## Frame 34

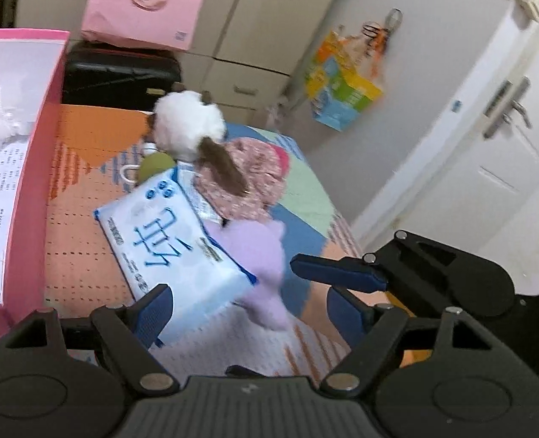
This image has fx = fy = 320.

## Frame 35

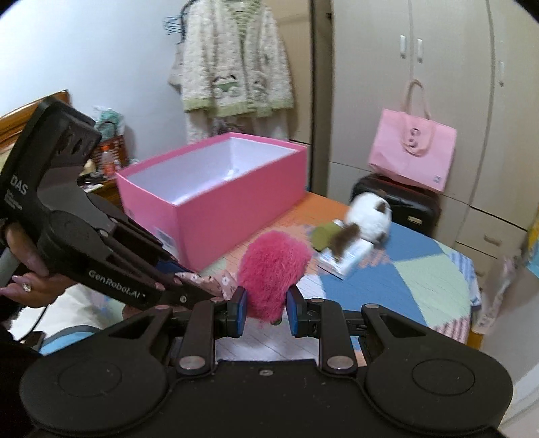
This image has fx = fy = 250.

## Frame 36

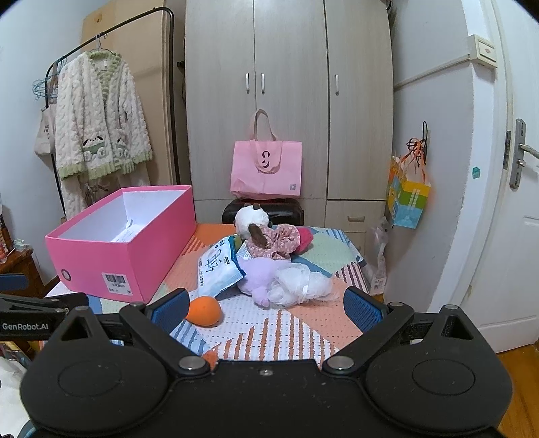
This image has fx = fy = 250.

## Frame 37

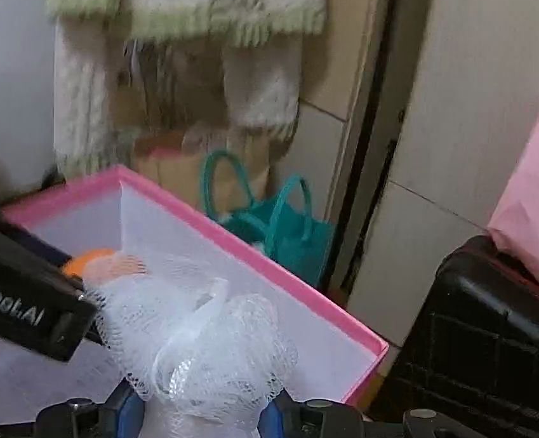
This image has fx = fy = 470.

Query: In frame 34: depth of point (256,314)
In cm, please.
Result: 25.1 cm
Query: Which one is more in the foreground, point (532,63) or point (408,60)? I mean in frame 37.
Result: point (532,63)
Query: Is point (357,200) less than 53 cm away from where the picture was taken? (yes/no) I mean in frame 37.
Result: no
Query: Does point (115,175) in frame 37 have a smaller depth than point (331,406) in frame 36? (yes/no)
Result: no
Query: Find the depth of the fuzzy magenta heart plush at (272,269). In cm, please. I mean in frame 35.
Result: 14.0 cm
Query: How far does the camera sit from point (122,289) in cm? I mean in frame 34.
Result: 22.0 cm
